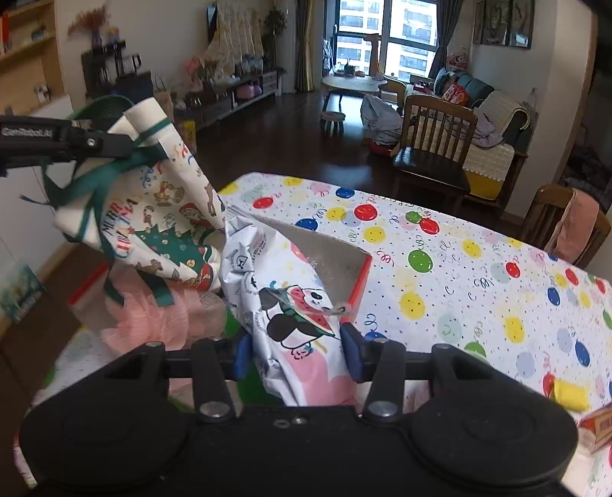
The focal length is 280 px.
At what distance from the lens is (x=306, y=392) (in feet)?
0.352

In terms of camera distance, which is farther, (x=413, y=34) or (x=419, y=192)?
(x=413, y=34)

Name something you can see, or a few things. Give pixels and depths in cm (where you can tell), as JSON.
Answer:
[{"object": "panda-print soft pack", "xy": [291, 306], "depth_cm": 13.1}, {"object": "cardboard box", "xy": [329, 260], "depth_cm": 31.9}, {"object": "Christmas-print cloth bag", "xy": [161, 214]}, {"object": "balloon-print tablecloth", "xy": [478, 268], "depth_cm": 41.9}]

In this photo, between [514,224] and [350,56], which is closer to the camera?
[514,224]

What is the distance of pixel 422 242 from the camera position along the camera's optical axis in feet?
1.513

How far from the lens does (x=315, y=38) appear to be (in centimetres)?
357.4

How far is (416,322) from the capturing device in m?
0.351

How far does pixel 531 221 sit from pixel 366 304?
32.47 inches

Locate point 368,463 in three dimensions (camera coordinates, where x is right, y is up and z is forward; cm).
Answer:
(1.2, -3.7, 4.1)

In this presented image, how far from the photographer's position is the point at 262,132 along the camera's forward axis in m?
2.763

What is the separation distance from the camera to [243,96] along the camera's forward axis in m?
3.073

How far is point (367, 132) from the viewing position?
2.430 metres

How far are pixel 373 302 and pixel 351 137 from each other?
8.835 feet

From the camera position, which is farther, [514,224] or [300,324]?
[514,224]

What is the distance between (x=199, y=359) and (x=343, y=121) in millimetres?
3403

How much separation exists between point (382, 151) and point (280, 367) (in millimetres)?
2443

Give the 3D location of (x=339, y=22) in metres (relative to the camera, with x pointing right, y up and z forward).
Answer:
(0.644, 3.950, 3.459)

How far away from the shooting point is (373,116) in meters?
2.129
